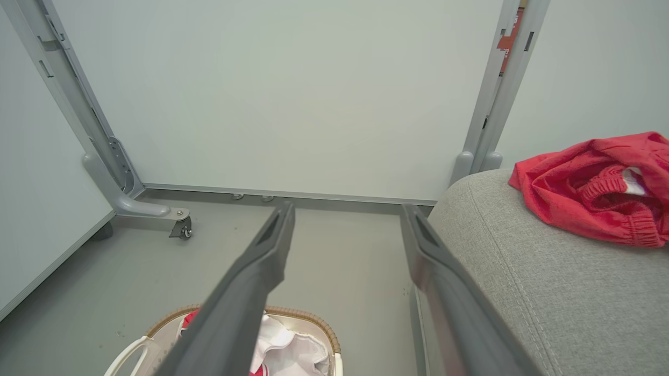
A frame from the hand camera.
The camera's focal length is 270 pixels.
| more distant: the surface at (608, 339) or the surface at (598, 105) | surface at (598, 105) |
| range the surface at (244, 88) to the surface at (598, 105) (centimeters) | 79.4 |
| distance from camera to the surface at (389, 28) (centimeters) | 52.7 |
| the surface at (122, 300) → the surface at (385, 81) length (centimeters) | 73.3 |
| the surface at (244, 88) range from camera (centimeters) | 62.7 |
